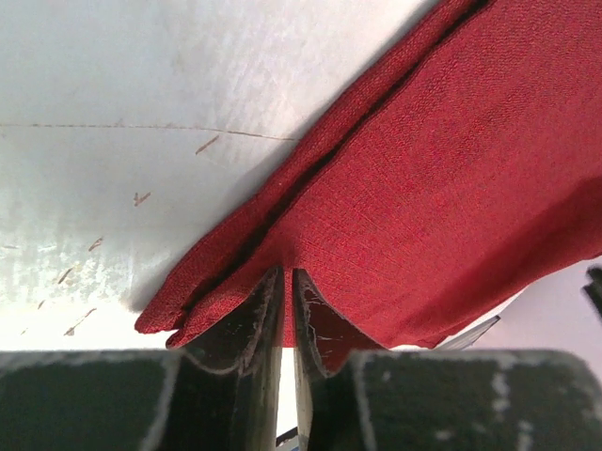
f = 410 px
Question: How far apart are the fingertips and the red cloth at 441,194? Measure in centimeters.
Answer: The fingertips are 8.7 cm from the red cloth at 441,194.

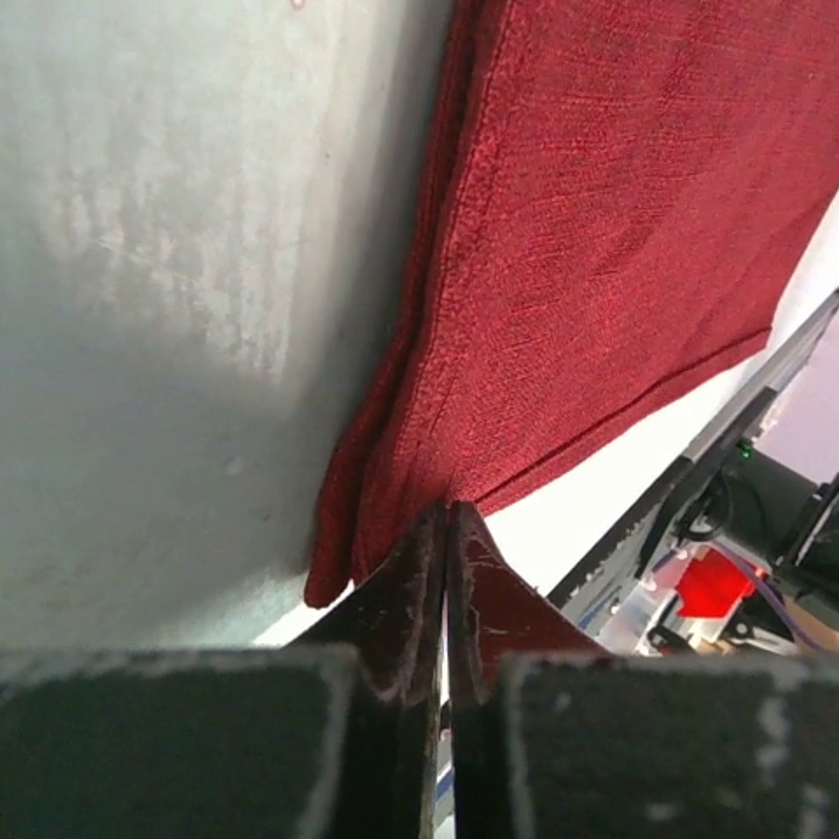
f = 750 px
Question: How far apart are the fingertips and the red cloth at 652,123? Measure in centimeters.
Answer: The fingertips are 8.3 cm from the red cloth at 652,123.

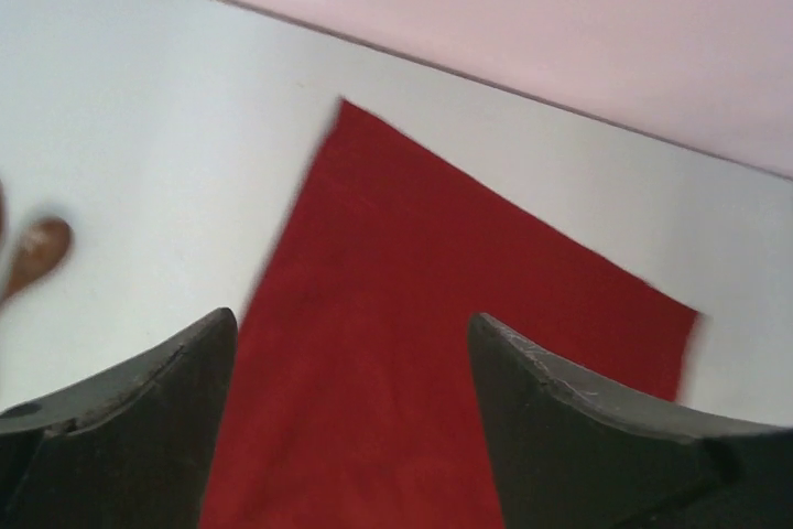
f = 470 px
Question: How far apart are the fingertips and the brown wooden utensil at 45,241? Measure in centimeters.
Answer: The fingertips are 29.8 cm from the brown wooden utensil at 45,241.

